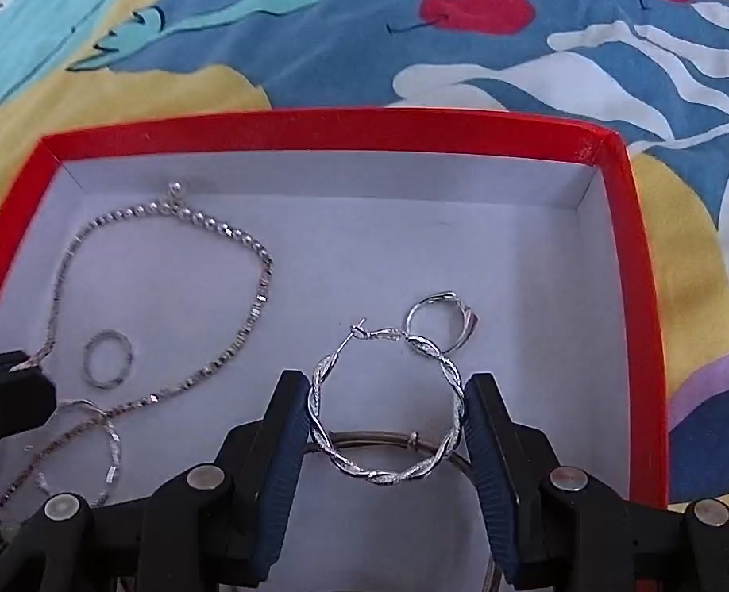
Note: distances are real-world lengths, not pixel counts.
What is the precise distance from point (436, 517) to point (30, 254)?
0.17 metres

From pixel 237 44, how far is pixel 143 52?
6.9cm

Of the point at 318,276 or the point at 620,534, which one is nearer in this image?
the point at 620,534

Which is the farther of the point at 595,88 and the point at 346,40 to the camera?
the point at 346,40

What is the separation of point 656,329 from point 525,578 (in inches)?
2.40

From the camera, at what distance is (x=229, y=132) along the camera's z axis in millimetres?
145

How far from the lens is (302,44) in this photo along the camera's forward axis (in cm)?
21.8

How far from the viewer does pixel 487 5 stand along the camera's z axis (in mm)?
223

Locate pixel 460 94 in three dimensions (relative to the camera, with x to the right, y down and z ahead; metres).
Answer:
(0.034, -0.073, 0.164)

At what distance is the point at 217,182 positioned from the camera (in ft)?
0.54

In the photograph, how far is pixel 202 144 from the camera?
5.91 inches

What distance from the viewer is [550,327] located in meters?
0.13

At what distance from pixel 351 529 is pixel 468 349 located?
0.193 ft

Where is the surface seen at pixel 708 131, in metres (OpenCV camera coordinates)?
(0.143, -0.067, 0.159)

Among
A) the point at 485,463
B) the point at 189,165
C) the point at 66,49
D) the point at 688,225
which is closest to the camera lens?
the point at 485,463

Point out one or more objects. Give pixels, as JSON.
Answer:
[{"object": "small plain ring", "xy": [109, 356]}, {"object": "silver chain necklace", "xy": [185, 217]}, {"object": "twisted silver hoop earring", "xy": [377, 475]}]

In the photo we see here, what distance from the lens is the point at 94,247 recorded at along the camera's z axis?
17.2 cm

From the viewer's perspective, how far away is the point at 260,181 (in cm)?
16.0
